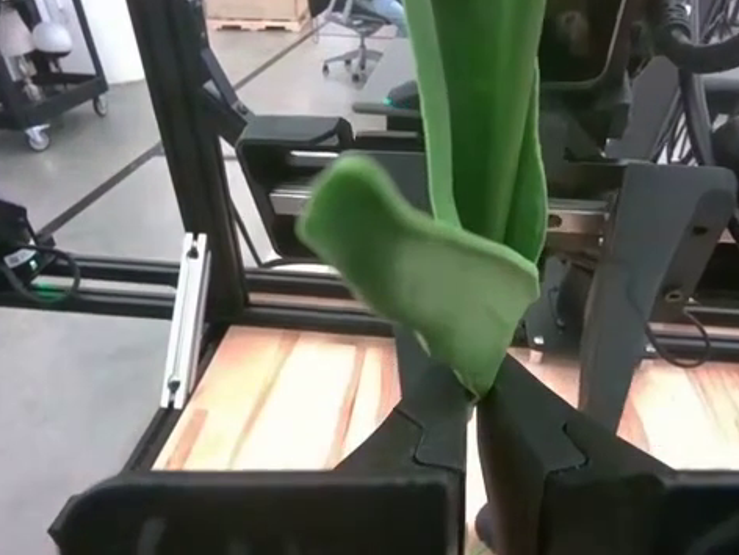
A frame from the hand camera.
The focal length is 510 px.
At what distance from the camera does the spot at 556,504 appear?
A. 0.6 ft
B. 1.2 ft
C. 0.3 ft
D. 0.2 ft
D.
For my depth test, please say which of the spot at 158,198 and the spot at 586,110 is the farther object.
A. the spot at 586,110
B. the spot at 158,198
B.
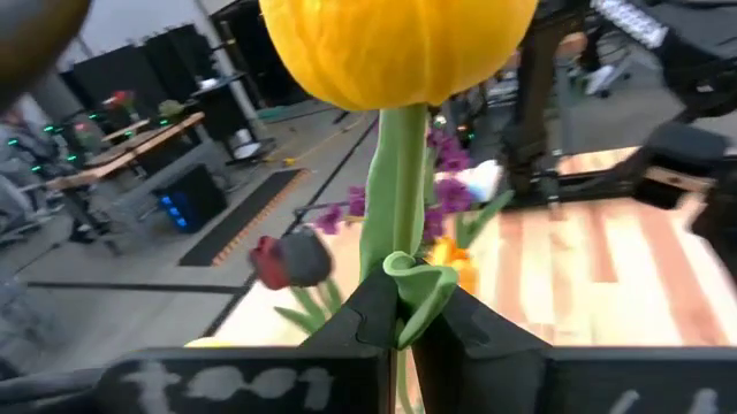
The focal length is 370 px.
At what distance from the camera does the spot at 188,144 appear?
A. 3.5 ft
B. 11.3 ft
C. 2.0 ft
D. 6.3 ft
B.
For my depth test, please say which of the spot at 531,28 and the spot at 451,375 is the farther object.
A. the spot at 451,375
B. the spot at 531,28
B.
